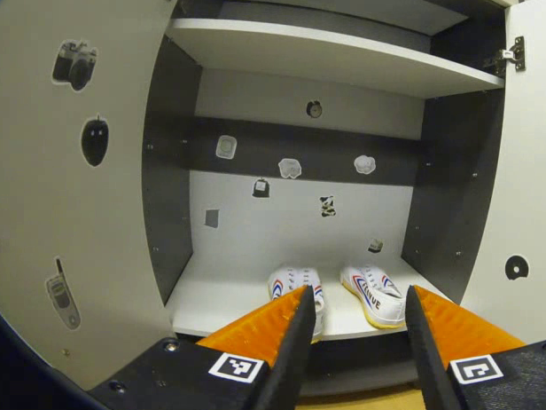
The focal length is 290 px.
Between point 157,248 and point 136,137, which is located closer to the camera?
point 136,137

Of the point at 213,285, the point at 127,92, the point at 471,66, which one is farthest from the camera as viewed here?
the point at 213,285

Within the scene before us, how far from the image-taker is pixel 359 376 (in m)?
0.463

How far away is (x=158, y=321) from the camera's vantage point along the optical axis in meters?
0.316

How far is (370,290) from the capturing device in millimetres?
398

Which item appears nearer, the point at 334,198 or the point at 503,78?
the point at 503,78

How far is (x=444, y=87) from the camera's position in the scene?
368mm

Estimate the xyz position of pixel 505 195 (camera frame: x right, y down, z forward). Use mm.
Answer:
(292, -3, 273)

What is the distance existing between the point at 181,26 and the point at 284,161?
0.349 meters

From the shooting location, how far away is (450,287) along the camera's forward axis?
0.410 m

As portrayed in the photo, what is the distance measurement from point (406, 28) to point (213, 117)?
1.503 ft

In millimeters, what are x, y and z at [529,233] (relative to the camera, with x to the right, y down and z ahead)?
(288, 53, 229)

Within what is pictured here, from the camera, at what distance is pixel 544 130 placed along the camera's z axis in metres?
0.196

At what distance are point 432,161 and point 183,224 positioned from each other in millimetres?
506

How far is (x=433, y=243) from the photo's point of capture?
18.67 inches

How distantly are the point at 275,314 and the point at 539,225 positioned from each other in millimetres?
305

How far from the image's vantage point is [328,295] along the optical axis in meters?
0.477

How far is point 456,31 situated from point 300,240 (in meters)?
0.586

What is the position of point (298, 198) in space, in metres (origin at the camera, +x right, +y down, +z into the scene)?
(0.051, -0.015, 0.578)

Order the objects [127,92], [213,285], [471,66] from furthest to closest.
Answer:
[213,285] → [471,66] → [127,92]

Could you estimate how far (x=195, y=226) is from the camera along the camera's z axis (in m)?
0.597

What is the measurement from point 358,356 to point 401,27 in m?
0.813
